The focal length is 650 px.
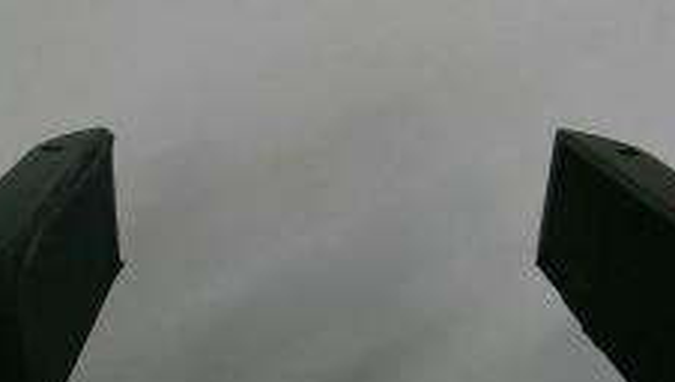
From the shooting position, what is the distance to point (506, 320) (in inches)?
5.43

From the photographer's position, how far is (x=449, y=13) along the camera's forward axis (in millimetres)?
168

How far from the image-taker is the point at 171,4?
0.524 feet

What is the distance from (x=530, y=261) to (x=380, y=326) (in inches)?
1.40

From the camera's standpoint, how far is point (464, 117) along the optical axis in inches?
6.16

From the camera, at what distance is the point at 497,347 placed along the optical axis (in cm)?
13.6

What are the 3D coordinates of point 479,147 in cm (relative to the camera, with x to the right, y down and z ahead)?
(3.2, -1.0, 15.4)

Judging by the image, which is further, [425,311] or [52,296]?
[425,311]

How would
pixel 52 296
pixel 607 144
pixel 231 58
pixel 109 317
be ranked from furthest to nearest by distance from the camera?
pixel 231 58 > pixel 109 317 > pixel 607 144 > pixel 52 296

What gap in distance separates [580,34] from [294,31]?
73mm

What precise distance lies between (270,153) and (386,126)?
0.092 feet

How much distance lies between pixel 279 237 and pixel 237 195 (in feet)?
0.043

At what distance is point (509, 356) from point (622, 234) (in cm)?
5.6

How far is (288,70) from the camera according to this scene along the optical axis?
0.156 m

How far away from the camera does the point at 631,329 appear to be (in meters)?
0.087

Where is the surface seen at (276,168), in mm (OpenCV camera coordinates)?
(-14, -5, 145)

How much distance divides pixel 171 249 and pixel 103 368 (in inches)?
1.06

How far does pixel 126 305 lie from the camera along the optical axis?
0.130 m

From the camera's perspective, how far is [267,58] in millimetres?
157

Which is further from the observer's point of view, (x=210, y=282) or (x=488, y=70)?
(x=488, y=70)

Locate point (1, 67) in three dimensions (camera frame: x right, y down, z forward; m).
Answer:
(-0.081, -0.030, 0.147)

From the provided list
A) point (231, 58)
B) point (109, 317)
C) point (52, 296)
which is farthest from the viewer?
point (231, 58)

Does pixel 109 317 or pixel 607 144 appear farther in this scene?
pixel 109 317
